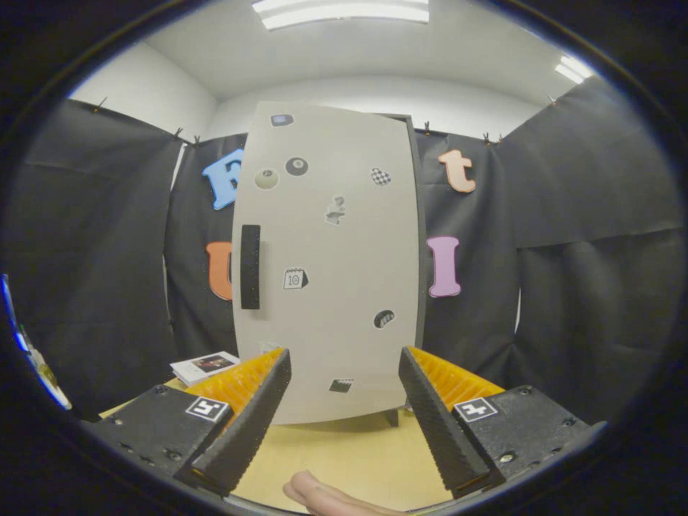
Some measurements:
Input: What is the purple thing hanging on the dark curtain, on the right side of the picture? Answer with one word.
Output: Letter
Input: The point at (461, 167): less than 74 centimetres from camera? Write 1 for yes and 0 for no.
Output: 0
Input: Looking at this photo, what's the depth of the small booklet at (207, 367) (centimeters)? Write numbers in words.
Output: sixty-one centimetres
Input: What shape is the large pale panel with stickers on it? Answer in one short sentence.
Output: It is a tall rectangle.
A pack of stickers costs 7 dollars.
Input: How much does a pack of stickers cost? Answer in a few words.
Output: 7 dollars
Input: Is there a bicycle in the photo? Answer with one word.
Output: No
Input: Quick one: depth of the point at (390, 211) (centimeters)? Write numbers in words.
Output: forty centimetres
